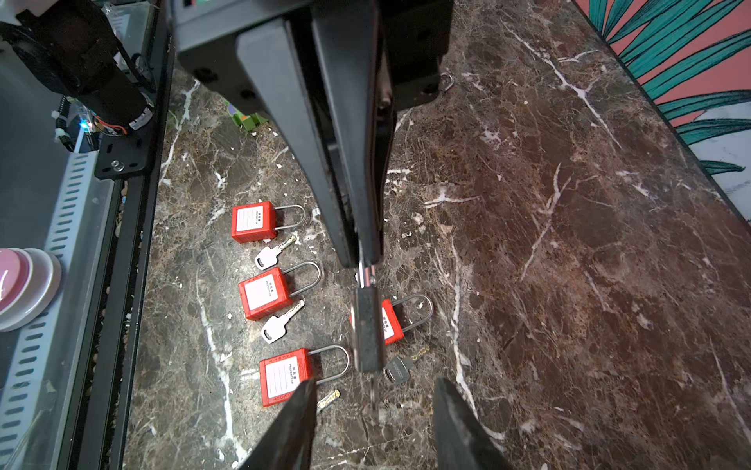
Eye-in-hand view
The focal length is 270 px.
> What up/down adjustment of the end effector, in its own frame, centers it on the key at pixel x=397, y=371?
The gripper should go 14.1 centimetres down.
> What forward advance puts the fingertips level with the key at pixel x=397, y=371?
12.1 centimetres in the pointing direction.
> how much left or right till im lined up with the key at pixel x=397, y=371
Around 2.8 centimetres to the right.
